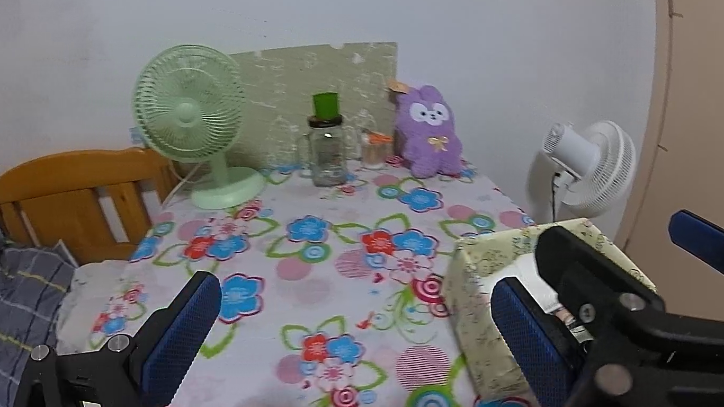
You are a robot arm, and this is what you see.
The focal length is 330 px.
Would light from a torch held at the purple plush have to travel left or right across the picture to reach the green desk fan?
Answer:
left
If a visual-servo error is the purple plush's pixel position minus the green desk fan's, does the x part of that error point right or left?
Answer:
right
